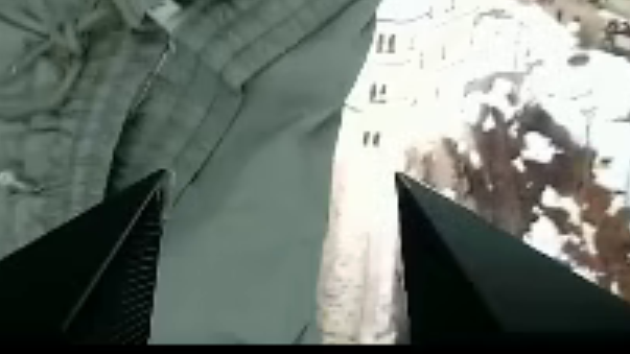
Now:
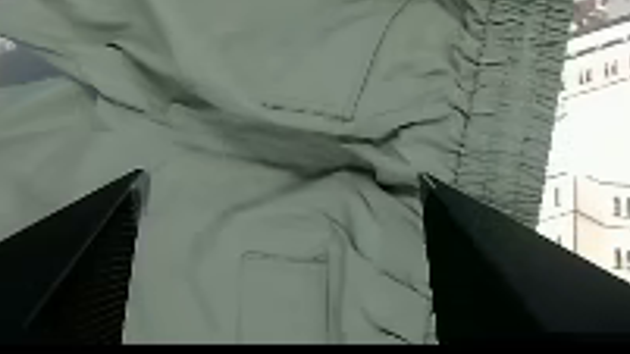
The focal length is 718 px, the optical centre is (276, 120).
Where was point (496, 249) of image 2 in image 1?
on the gripper
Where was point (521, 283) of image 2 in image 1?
on the gripper
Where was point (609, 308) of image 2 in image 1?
on the gripper
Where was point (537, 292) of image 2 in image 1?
on the gripper
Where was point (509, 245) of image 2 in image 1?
on the gripper
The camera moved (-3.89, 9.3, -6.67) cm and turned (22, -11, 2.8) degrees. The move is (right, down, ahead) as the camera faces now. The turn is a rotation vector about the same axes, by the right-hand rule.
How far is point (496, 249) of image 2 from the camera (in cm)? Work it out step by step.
Same point in image 1: it moves with the camera, so can't triangulate
Depth ≈ 9.1 cm
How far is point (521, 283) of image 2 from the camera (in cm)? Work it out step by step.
Same point in image 1: it moves with the camera, so can't triangulate
Depth ≈ 8.2 cm
